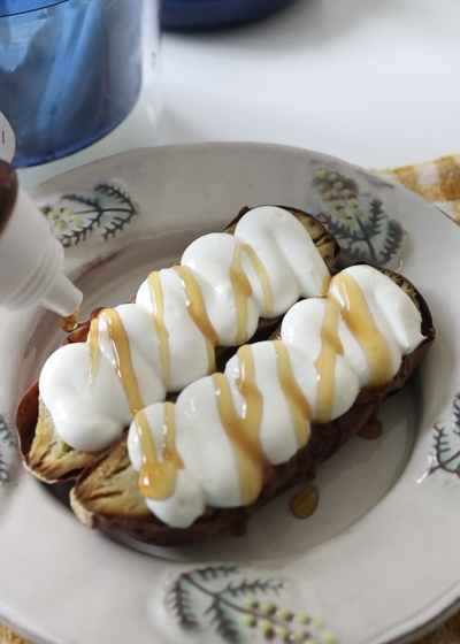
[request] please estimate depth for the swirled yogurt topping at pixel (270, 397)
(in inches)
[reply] 15.2 inches
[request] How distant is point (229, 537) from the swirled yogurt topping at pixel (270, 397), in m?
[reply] 0.051 meters
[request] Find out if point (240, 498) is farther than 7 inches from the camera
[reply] yes
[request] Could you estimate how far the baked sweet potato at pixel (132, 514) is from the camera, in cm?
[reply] 37.1 centimeters
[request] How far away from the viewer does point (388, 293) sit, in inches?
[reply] 16.5 inches
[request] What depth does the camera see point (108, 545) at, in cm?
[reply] 37.4 centimeters
